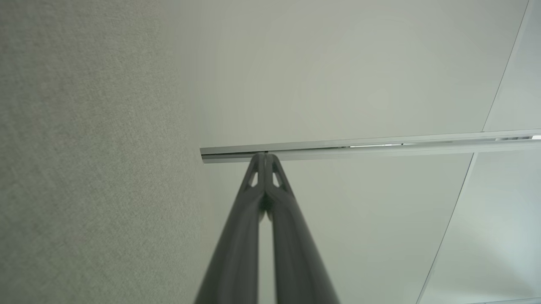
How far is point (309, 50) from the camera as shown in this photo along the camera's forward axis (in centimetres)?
60.1

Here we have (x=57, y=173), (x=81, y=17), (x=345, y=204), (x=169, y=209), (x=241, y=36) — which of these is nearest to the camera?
(x=57, y=173)

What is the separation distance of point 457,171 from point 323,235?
1.928 feet

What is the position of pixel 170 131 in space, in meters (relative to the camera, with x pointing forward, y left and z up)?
(0.306, 0.149, 0.017)

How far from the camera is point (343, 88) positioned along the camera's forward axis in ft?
2.116

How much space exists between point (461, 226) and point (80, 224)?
1.226 m

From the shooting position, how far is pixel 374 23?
0.561 m

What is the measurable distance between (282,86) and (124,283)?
1.911 feet

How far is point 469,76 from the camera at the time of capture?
610 millimetres

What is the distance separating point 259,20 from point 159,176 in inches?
19.71

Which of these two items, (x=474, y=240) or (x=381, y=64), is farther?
(x=474, y=240)

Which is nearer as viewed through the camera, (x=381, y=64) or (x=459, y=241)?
(x=381, y=64)

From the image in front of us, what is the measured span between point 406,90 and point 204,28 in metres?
0.630

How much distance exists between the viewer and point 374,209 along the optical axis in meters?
0.862

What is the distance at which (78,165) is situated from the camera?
6.12 inches

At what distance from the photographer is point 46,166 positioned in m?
0.132

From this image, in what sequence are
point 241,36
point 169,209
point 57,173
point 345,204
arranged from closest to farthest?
point 57,173
point 169,209
point 241,36
point 345,204

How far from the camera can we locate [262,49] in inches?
23.72

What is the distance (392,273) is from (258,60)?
1.179 meters

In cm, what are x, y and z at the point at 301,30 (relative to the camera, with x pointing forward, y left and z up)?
(57.8, -8.5, 31.5)

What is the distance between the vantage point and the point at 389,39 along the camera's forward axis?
1.891 feet

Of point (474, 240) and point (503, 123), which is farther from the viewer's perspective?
point (474, 240)

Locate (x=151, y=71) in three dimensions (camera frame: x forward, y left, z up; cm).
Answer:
(27.0, 15.7, 9.5)
